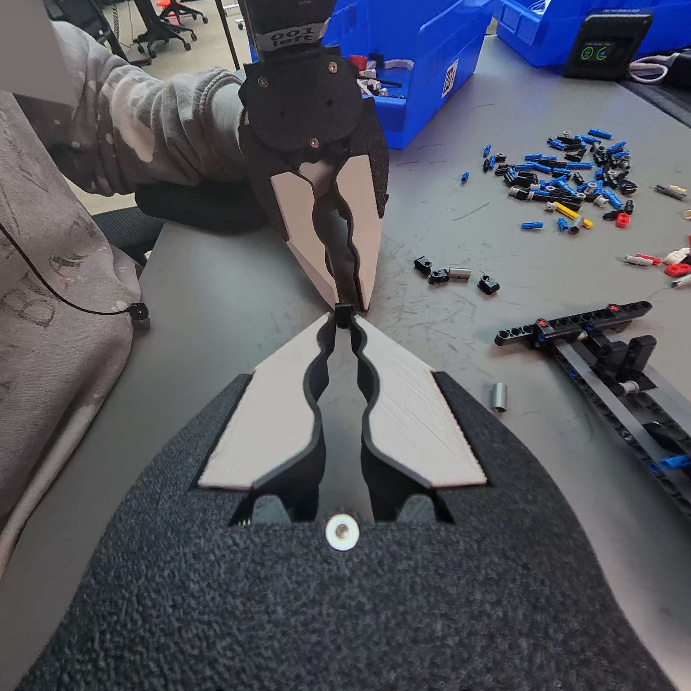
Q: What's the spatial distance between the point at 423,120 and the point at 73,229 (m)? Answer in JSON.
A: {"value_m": 0.386}
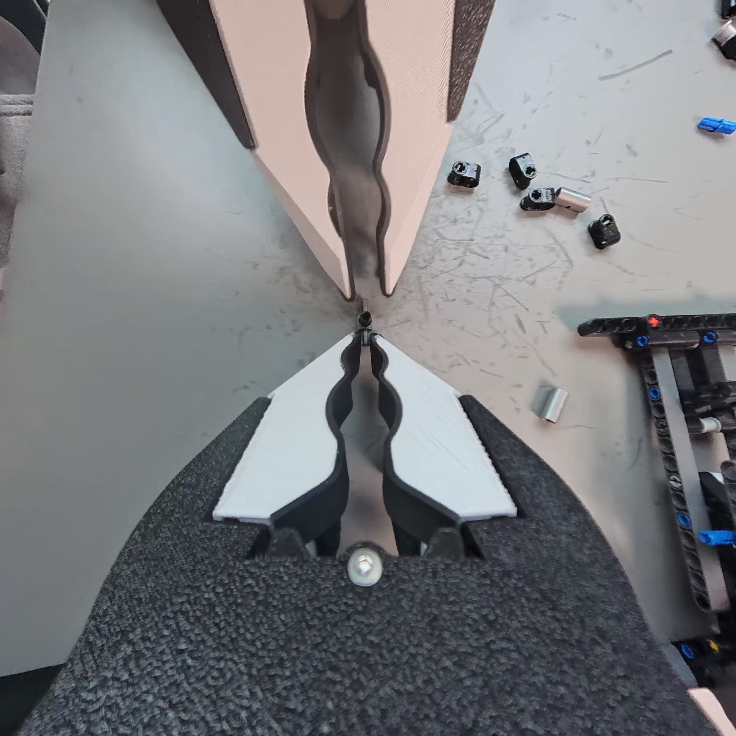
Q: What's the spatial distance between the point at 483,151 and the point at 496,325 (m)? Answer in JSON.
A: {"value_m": 0.092}
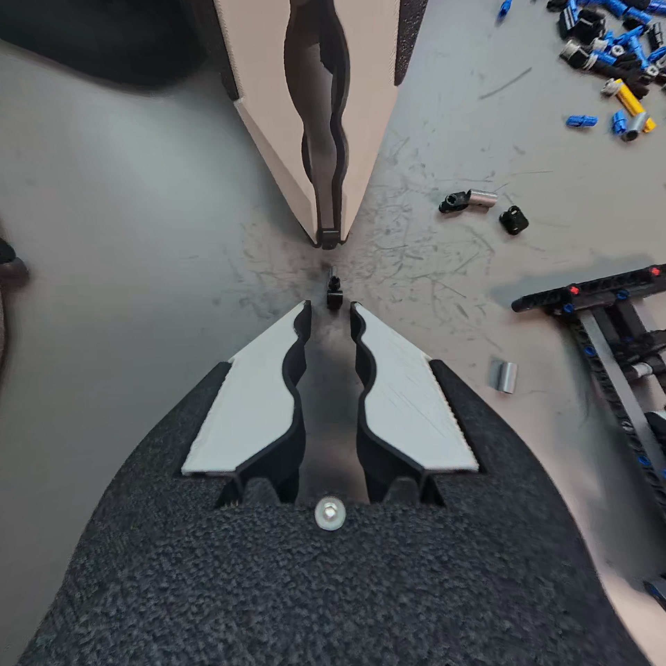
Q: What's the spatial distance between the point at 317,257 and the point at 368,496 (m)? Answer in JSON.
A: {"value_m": 0.130}
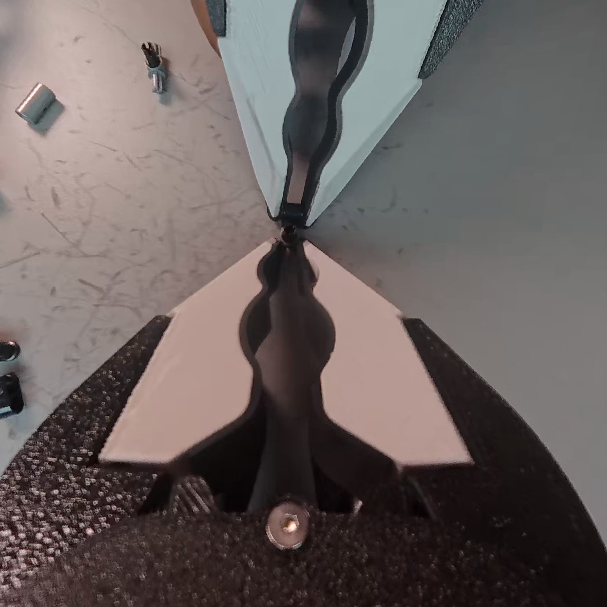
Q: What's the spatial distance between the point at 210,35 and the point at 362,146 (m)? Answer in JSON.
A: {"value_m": 0.069}
